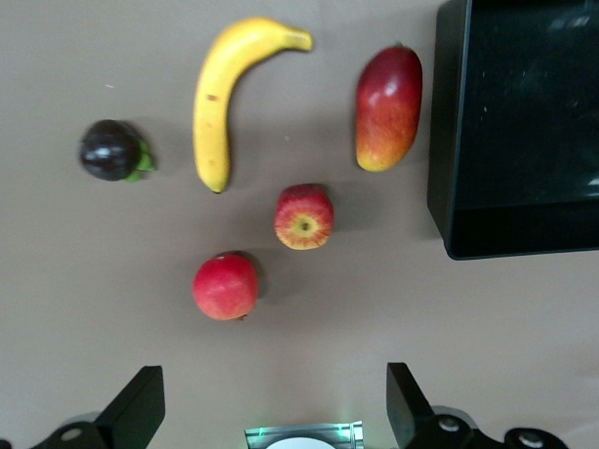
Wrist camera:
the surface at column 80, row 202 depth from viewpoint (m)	0.457
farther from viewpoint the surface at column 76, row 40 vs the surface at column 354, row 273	surface at column 354, row 273
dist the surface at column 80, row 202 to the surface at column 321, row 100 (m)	0.312
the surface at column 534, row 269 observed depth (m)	0.490
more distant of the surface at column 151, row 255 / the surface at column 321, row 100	surface at column 151, row 255
